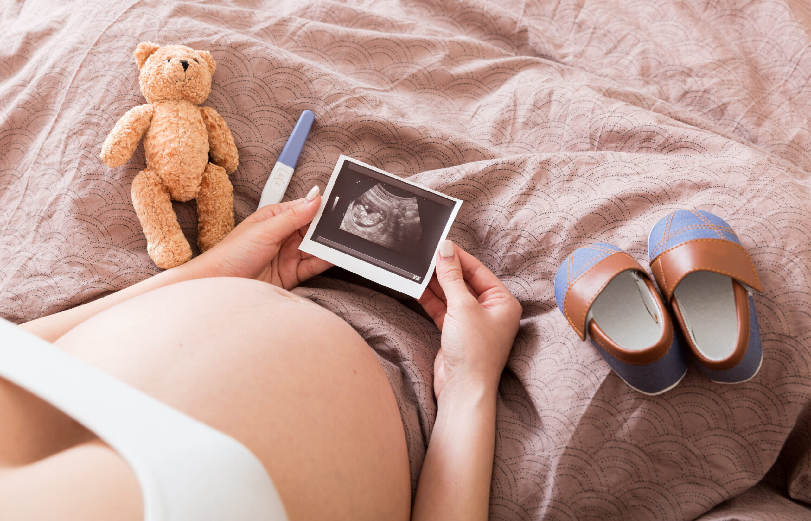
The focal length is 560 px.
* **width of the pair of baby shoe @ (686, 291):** 5.3 inches
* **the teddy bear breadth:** 4.2 inches
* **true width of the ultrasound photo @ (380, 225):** 4.1 inches
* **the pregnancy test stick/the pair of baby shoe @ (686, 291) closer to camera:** The pair of baby shoe
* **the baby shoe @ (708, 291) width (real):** 2.4 inches
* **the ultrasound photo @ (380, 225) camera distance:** 18.8 inches
